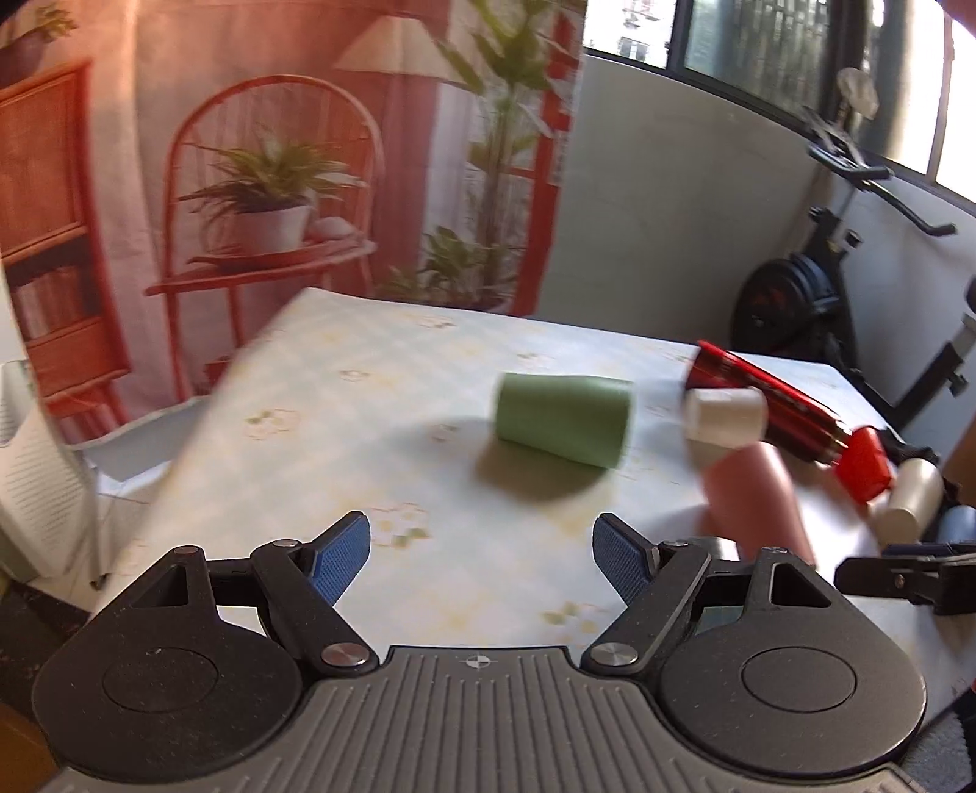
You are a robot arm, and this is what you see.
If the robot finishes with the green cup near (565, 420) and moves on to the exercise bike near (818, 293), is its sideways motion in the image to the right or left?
right
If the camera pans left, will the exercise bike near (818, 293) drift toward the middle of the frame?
no
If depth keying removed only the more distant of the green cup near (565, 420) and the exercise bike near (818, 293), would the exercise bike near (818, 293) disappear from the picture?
yes
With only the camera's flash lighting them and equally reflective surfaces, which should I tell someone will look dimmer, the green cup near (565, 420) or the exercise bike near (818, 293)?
the exercise bike
